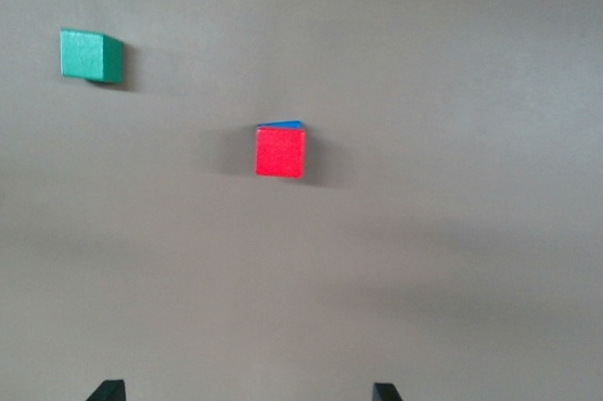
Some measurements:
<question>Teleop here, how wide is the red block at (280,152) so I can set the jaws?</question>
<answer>~4.9 cm</answer>
